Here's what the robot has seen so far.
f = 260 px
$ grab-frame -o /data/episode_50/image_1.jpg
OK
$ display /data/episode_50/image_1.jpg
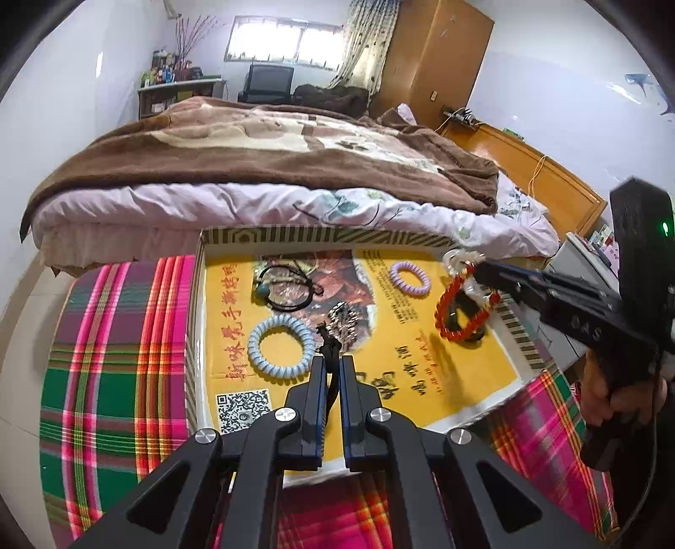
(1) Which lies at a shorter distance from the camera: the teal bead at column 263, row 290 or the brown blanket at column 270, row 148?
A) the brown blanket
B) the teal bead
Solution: B)
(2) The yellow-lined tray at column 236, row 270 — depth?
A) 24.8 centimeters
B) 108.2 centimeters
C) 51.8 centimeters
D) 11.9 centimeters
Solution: A)
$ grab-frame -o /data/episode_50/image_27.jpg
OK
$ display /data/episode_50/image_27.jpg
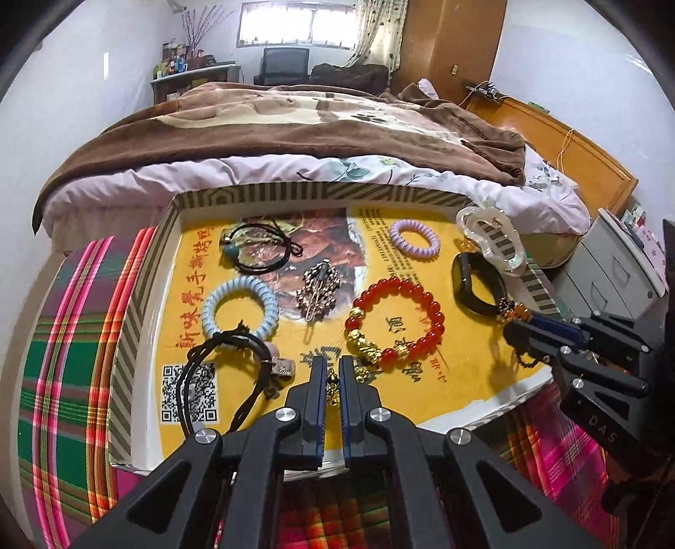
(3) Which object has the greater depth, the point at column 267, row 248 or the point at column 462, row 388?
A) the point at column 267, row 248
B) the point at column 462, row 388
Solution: A)
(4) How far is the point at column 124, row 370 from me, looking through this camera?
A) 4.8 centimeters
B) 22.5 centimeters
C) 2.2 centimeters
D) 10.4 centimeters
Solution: D)
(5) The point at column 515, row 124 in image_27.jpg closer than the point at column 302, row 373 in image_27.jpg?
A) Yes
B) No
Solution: B)
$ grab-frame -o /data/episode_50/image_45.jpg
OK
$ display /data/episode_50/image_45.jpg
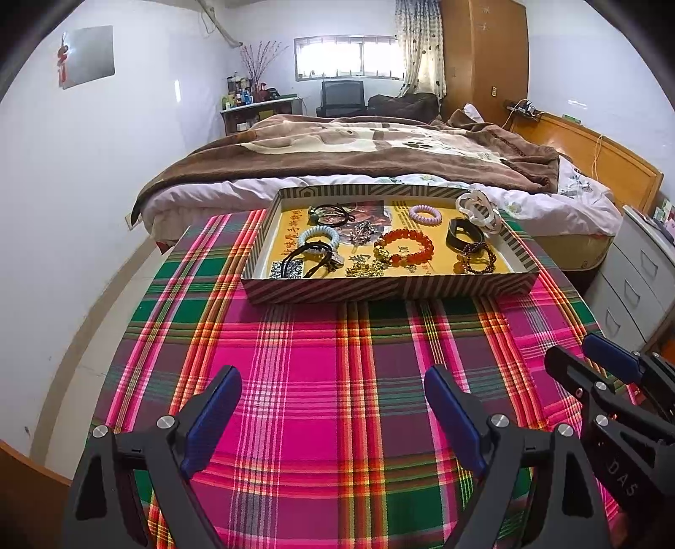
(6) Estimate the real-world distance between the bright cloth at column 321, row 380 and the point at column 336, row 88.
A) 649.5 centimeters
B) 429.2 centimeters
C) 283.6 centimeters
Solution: C)
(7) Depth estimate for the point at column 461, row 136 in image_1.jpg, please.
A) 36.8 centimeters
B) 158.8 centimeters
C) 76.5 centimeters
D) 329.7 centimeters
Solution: B)
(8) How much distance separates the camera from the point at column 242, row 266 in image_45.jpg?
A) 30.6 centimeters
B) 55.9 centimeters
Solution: A)
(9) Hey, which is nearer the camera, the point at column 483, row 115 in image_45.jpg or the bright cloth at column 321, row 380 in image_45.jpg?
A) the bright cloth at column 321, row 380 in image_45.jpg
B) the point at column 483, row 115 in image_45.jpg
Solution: A)
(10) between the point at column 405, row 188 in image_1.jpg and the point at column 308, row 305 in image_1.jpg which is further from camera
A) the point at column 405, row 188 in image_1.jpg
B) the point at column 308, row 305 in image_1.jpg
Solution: A)
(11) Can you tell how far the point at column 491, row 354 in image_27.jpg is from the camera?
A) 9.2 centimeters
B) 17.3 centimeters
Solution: B)
